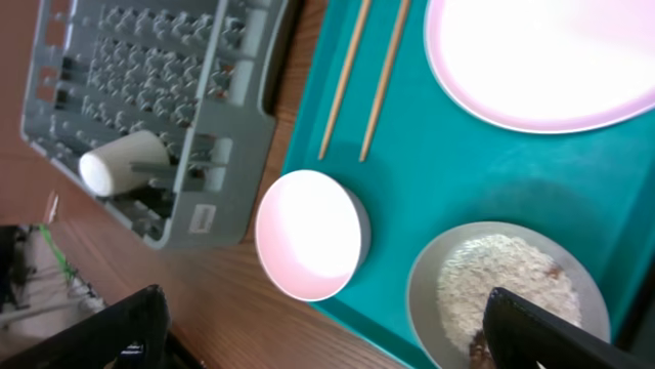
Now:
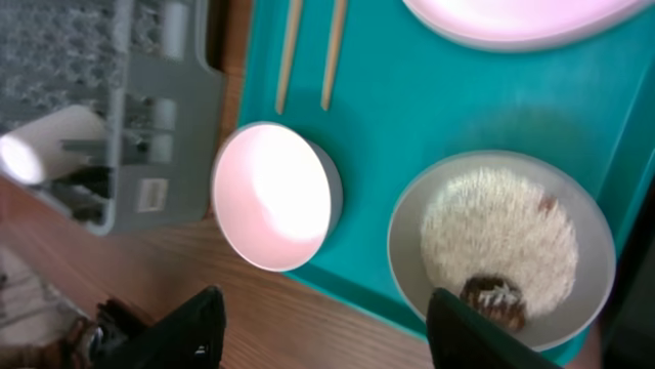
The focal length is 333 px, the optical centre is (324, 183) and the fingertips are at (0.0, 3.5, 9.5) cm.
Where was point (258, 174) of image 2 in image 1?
[296, 211]
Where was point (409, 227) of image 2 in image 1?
[429, 275]
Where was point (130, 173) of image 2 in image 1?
[188, 199]
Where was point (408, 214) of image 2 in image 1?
[428, 264]
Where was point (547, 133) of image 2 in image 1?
[557, 210]
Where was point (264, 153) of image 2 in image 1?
[304, 193]
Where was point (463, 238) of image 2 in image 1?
[476, 291]
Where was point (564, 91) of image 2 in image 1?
[574, 173]
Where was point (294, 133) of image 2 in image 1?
[333, 181]
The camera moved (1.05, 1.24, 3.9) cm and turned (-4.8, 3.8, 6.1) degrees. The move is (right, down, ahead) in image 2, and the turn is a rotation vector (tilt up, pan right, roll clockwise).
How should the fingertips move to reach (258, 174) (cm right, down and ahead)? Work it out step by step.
Same point in image 1: (296, 211)
Lens distortion: small
Without the rotation = (296, 211) rotated by (4.8, -3.8, -6.1) degrees = (275, 187)
Shift in x = 275 - 258 = 17 px
Pixels from centre = 275 - 324 = -49 px
Depth = (focal length · move right - pixels from centre · move ahead) / shift = (333 · 1.05 - (-49) · 3.9) / 17 = (349.65 - (-191.1)) / 17 = 540.75 / 17 = 31.8 cm
Right of the camera = (x - centre x) · depth / focal length = (258 - 324) · 31.8 / 333 = -6.3 cm
Down from the camera = (y - centre y) · depth / focal length = (174 - 183) · 31.8 / 333 = -0.9 cm
From the fingertips = (right, down, depth) - fingertips = (-6.3, -0.9, 31.8) - (0.0, 3.5, 9.5) = (-6.3, -4.4, 22.3) cm
Between the fingers? no
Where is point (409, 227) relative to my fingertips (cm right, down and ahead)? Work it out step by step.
Same point in image 1: (429, 275)
Lens distortion: small
Without the rotation = (429, 275) rotated by (4.8, -3.8, -6.1) degrees = (411, 234)
Shift in y = 234 - 227 = 7 px, too small to triangulate
Estimated depth ≈ 23.5 cm
Right of the camera = (x - centre x) · depth / focal length = (409 - 324) · 23.5 / 333 = 6.0 cm
Down from the camera = (y - centre y) · depth / focal length = (227 - 183) · 23.5 / 333 = 3.1 cm
From the fingertips = (right, down, depth) - fingertips = (6.0, 3.1, 23.5) - (0.0, 3.5, 9.5) = (6.0, -0.4, 14.0) cm
Between the fingers? no
